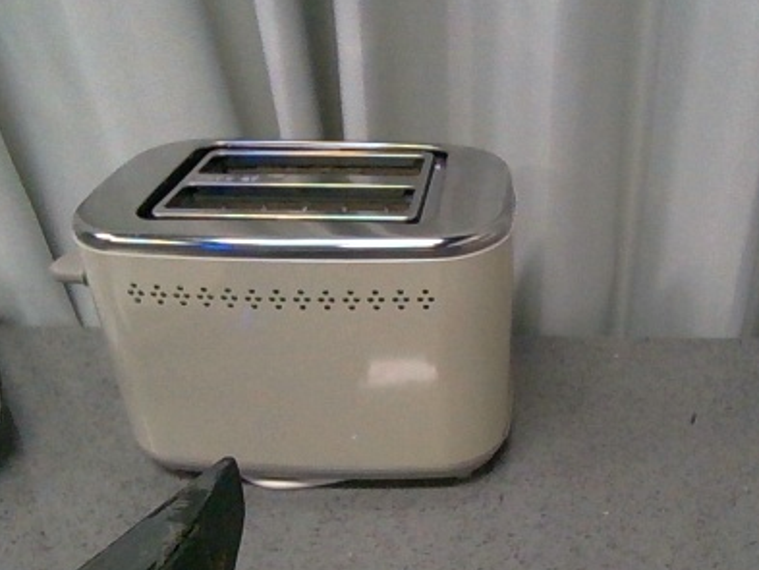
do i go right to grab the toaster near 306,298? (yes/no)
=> No
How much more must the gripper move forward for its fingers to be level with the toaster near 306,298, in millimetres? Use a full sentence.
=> The approach depth from the fingertips to the toaster near 306,298 is about 287 millimetres.
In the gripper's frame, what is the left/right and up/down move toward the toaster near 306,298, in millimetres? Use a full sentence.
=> The alignment correction needed for the toaster near 306,298 in gripper coordinates is 103 millimetres to the left and 135 millimetres down.
